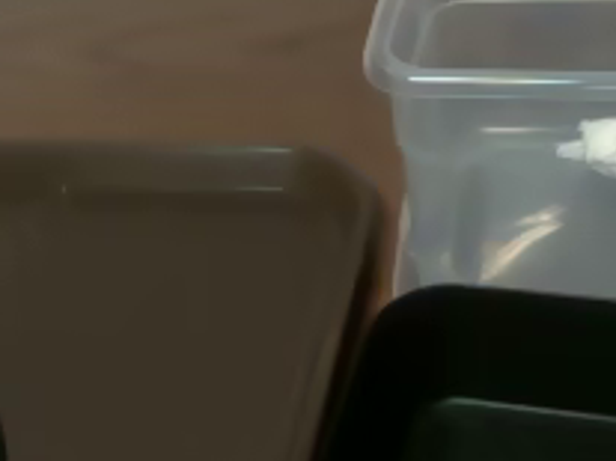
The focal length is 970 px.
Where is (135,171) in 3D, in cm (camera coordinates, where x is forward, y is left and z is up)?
(44.1, 7.3, 2.7)

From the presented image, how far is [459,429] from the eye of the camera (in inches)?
12.11

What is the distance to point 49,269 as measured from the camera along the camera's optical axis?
1.317 feet

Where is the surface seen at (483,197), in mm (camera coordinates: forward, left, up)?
(319, -59, 11)

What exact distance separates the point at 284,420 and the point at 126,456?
0.159ft

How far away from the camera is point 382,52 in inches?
11.74

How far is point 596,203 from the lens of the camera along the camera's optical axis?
364 mm

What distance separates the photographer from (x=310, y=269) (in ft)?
1.247

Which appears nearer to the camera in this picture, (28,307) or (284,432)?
(284,432)

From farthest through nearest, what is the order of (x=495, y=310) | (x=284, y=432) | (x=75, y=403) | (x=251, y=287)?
(x=251, y=287) > (x=75, y=403) > (x=284, y=432) > (x=495, y=310)

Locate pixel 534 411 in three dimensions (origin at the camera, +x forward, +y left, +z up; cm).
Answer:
(30.8, -7.2, -5.7)

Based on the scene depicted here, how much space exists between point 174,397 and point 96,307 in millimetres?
59

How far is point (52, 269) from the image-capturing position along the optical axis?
40.1cm

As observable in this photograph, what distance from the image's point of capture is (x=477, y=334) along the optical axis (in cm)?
30.3

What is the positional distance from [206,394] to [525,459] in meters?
0.108

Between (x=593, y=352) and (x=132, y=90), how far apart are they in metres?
0.305

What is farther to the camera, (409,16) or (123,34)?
(123,34)

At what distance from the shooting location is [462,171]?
304 mm

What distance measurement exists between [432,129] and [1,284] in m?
0.193

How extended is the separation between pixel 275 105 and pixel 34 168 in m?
0.113

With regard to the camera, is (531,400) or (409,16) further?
(409,16)

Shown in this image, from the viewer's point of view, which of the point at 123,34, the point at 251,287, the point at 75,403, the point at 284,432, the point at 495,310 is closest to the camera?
the point at 495,310

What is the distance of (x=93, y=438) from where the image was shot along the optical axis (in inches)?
12.98
